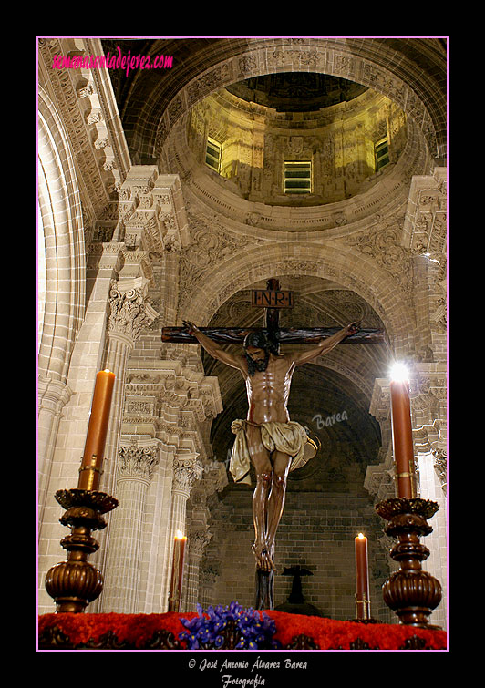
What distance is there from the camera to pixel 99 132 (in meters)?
8.05

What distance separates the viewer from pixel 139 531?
11.4 m

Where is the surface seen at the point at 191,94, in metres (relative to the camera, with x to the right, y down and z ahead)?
(-0.86, -4.25, 11.12)

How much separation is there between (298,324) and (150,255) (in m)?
11.5

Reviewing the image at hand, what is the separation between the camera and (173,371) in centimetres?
1303

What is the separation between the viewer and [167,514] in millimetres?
12445

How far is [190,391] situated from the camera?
44.9 ft

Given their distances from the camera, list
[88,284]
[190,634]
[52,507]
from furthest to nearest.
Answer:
1. [88,284]
2. [52,507]
3. [190,634]

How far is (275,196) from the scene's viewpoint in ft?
55.3

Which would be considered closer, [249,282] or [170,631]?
[170,631]

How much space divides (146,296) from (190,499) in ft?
32.5

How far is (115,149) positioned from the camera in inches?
330

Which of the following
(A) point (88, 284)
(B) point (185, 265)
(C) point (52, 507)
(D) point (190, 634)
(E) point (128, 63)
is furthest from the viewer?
(B) point (185, 265)

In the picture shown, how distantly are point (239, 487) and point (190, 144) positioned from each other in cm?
1257

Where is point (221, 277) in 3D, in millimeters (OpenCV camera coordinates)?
(-478, -1550, 15211)

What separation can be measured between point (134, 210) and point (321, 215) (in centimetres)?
802

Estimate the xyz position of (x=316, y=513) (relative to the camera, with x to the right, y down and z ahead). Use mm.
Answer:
(2575, 5876, 22625)

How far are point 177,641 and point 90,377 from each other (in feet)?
15.7

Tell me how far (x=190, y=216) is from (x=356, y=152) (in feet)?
15.9

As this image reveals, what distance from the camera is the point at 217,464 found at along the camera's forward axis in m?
18.4

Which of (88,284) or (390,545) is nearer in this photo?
(88,284)

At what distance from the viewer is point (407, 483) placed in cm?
343

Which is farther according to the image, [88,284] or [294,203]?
[294,203]
